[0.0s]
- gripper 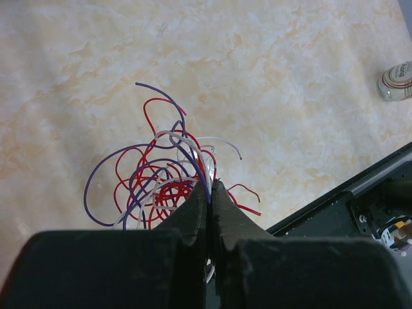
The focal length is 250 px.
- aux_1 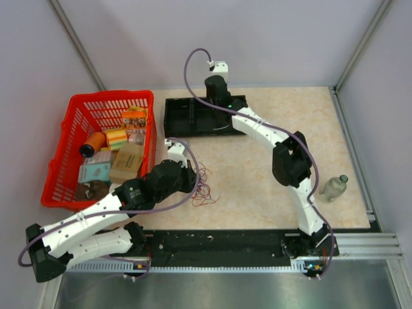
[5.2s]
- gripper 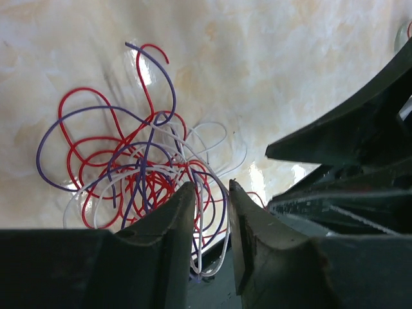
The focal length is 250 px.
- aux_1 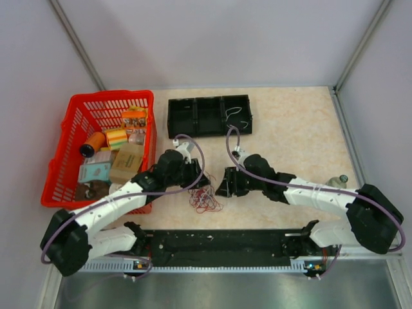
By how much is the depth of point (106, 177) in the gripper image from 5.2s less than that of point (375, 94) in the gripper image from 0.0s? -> 293 mm
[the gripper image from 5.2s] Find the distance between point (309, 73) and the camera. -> 299 mm
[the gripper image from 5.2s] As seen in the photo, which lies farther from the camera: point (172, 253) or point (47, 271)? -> point (172, 253)
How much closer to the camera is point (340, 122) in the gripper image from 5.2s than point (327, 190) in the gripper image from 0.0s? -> 245 mm
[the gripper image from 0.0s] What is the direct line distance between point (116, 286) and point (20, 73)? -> 327 mm
